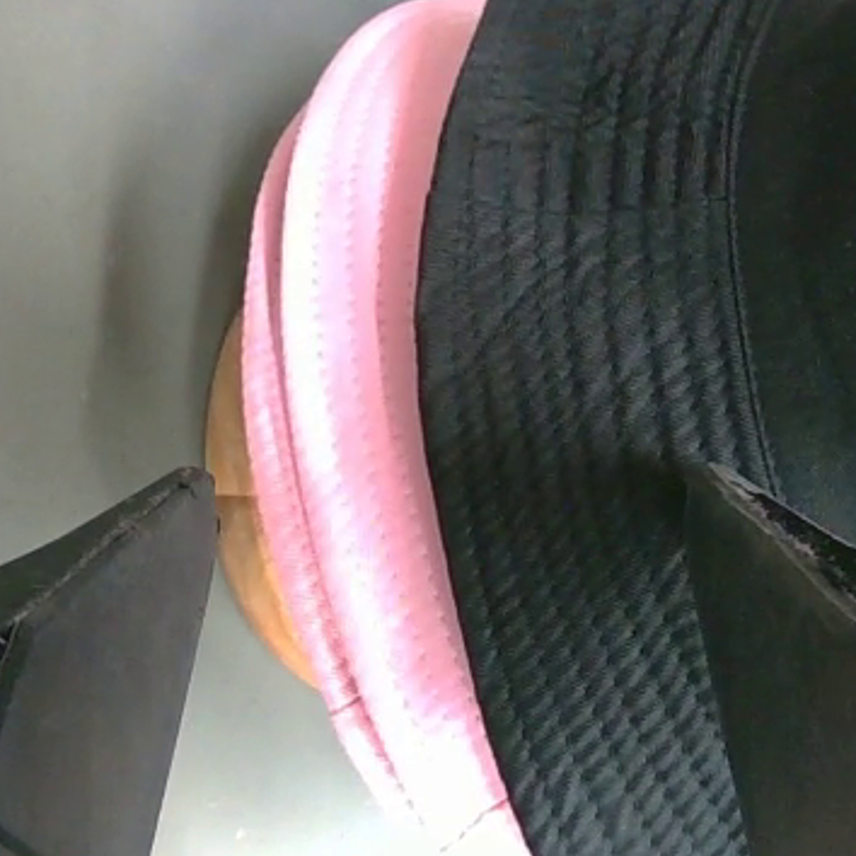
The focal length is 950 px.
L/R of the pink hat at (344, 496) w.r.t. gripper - left
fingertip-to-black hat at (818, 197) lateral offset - right 63 millimetres
